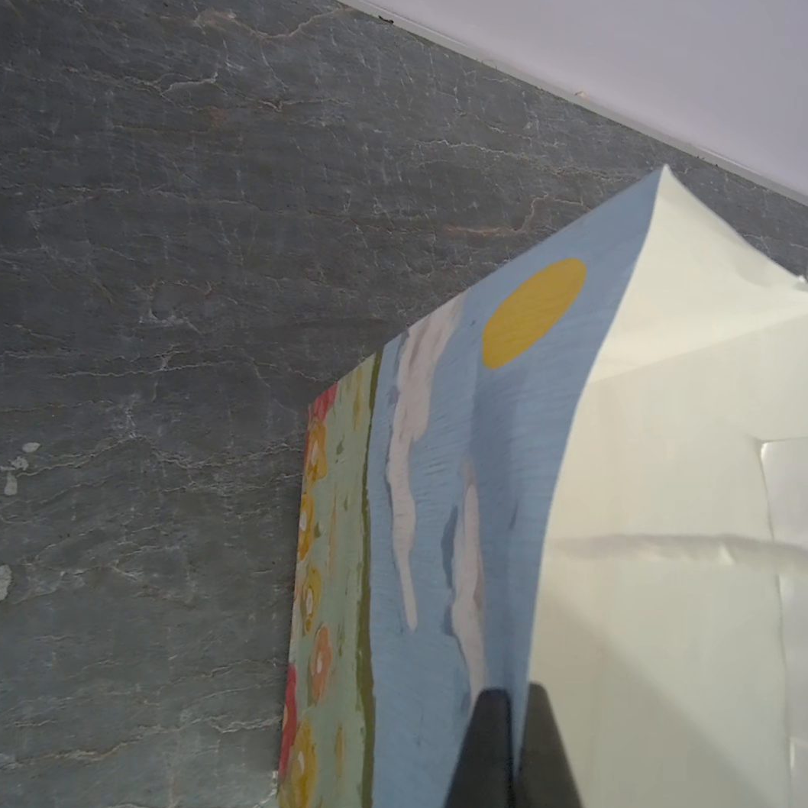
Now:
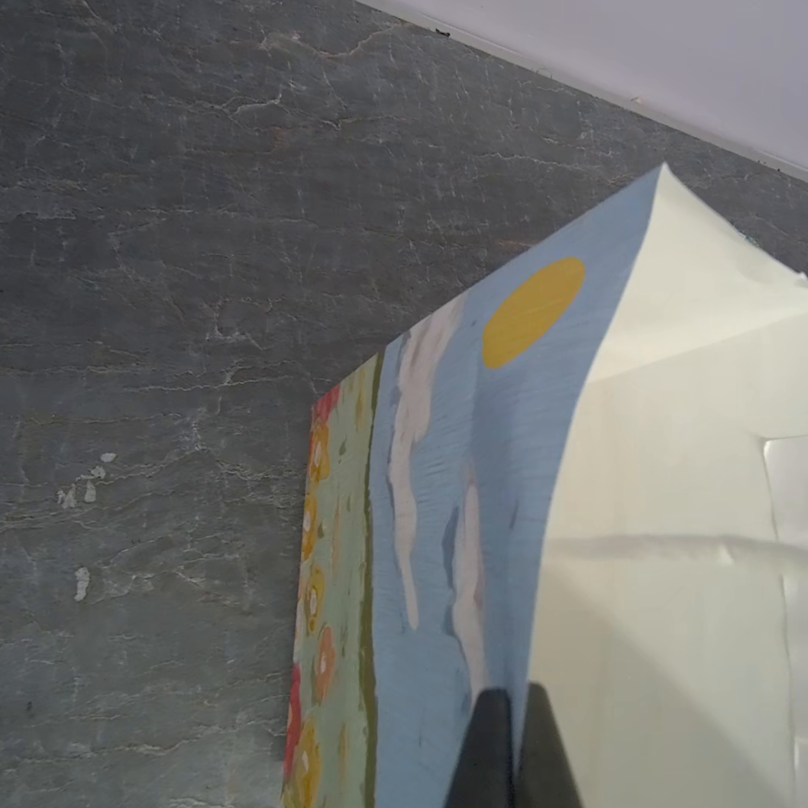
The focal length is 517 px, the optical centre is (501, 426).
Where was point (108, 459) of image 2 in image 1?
[30, 449]
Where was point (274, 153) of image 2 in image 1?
[211, 133]
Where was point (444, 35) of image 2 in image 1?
[388, 22]
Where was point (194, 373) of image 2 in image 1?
[127, 359]
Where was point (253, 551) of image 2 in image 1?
[196, 541]
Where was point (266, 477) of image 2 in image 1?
[208, 465]
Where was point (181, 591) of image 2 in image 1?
[116, 586]
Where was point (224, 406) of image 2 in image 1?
[160, 392]
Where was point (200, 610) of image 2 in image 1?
[138, 605]
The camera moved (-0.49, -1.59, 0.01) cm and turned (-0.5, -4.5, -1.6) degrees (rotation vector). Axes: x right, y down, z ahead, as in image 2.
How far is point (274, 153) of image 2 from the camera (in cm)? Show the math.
Same point in image 1: (211, 133)
Lens distortion: small, but non-square pixels can throw off triangulation
Depth by eye: about 39.7 cm
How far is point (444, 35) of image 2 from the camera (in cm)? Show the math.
Same point in image 1: (388, 22)
Lens distortion: small, but non-square pixels can throw off triangulation
Depth by eye: about 48.1 cm
